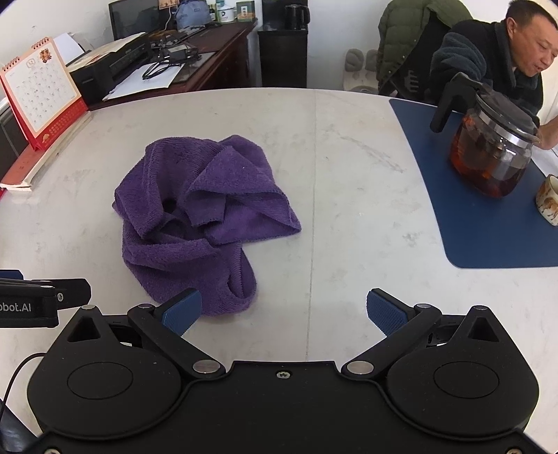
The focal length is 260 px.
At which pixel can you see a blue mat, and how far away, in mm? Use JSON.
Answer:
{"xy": [481, 209], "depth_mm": 296}

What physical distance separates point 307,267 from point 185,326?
0.164 metres

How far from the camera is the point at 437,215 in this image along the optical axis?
29.1 cm

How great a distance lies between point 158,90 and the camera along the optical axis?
598 mm

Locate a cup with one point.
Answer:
(549,202)

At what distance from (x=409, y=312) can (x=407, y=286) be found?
0.167 metres

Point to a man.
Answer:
(505,59)

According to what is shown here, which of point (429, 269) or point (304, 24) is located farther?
point (304, 24)

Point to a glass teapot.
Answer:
[492, 147]

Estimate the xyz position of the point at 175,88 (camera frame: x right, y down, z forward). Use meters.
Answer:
(-0.297, -0.389, 0.602)

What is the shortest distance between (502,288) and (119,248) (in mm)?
469

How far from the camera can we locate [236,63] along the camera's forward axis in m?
1.388

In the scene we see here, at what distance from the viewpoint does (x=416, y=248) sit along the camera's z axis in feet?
0.870

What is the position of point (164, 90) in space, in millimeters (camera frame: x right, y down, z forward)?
(-331, -387, 598)

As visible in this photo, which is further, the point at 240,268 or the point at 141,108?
the point at 141,108

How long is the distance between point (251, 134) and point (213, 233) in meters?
0.205

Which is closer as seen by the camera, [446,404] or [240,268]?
[446,404]

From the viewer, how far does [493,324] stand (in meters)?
0.065

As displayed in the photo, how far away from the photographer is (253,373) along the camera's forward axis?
5.6 centimetres

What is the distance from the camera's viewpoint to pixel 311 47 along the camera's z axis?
4.965ft

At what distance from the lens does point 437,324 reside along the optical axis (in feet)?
0.251
